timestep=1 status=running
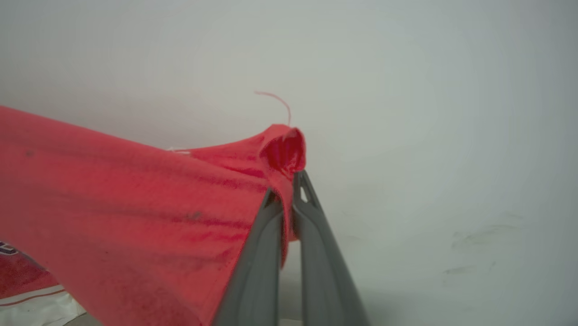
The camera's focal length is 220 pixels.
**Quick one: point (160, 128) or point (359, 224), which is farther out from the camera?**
Point (359, 224).

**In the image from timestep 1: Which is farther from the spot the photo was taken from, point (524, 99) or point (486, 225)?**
Point (486, 225).

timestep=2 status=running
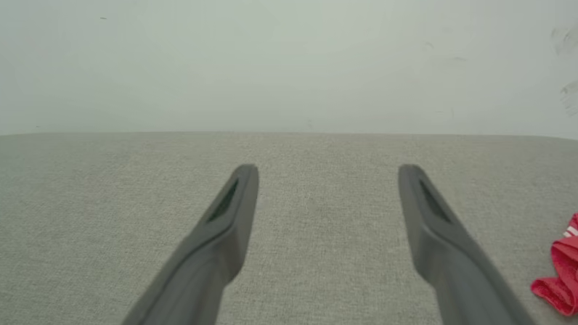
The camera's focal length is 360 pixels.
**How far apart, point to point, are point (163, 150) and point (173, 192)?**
5.0 inches.

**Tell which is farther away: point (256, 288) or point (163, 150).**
Point (163, 150).

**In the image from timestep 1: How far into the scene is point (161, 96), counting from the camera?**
9.6 inches.

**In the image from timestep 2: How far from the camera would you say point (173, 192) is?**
16.7 inches.

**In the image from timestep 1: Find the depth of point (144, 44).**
8.6 inches.

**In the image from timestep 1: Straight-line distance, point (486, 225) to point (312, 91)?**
13.9 inches.

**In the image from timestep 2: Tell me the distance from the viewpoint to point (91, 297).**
12.2 inches.

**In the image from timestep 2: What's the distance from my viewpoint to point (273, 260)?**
12.5 inches.

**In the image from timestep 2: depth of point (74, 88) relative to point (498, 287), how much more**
29.0 inches.

